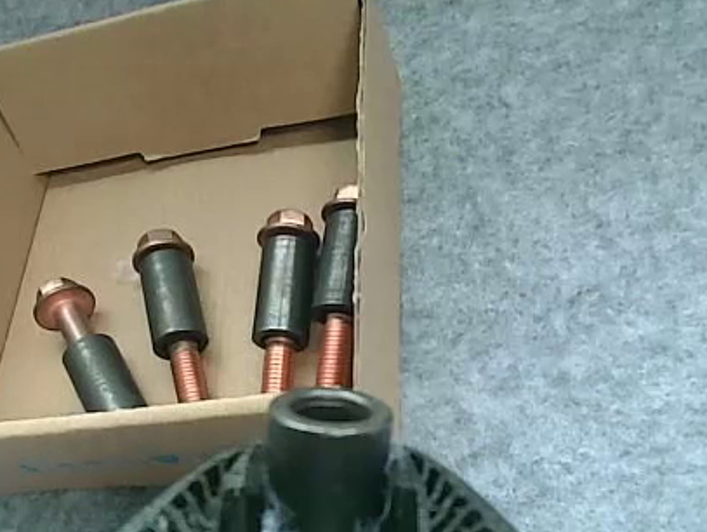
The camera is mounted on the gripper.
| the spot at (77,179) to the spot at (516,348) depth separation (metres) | 0.09 |
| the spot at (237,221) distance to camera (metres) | 0.29 |
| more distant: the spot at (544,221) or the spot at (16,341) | spot at (16,341) |
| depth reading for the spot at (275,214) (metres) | 0.26 |
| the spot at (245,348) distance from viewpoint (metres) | 0.26 |
